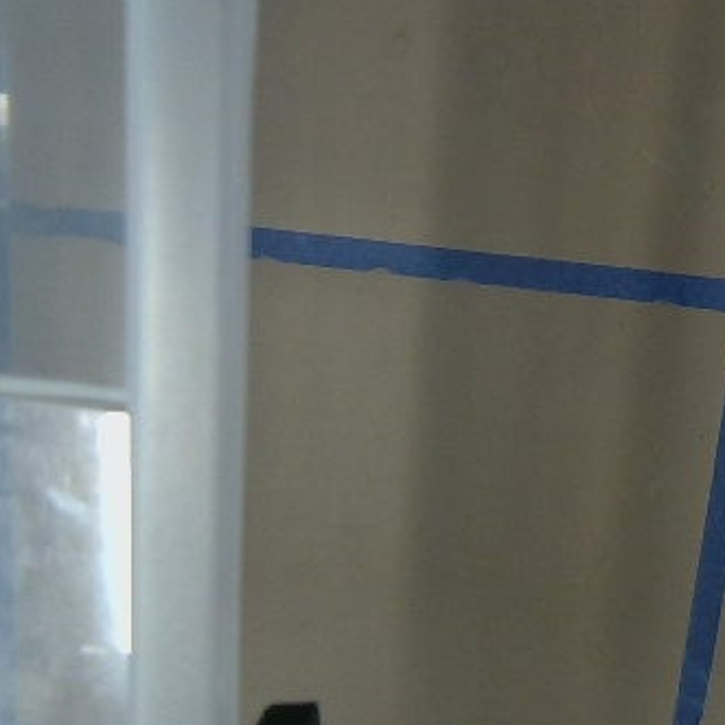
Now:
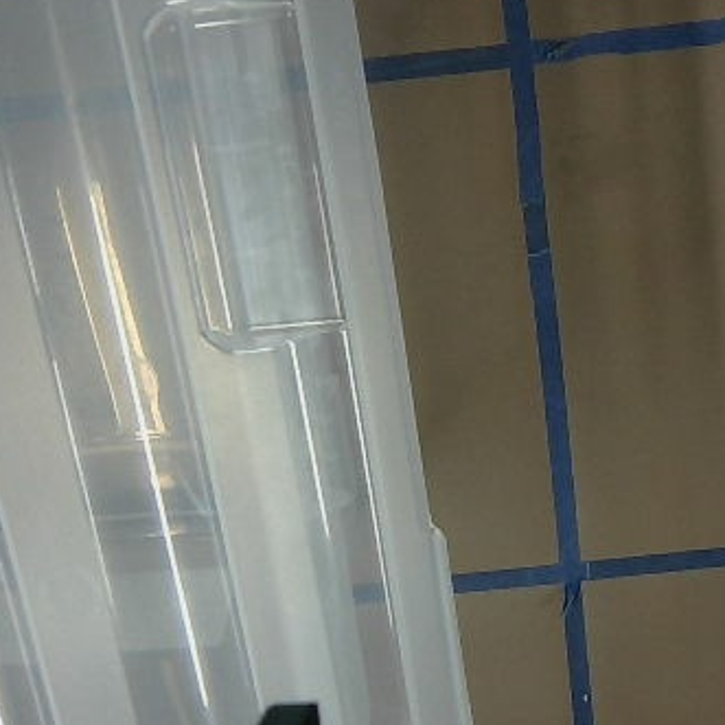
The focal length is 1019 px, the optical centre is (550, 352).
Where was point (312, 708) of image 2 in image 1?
on the gripper
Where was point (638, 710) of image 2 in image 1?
out of view
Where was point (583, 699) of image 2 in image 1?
out of view
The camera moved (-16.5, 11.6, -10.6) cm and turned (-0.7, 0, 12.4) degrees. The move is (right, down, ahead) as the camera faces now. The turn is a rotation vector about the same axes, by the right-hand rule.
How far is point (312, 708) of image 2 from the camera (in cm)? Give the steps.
Match in image 1: it moves with the camera, so can't triangulate
Estimated depth ≈ 14.2 cm
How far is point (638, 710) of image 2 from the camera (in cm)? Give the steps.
Match in image 1: out of view, so can't triangulate
Estimated depth ≈ 51.0 cm
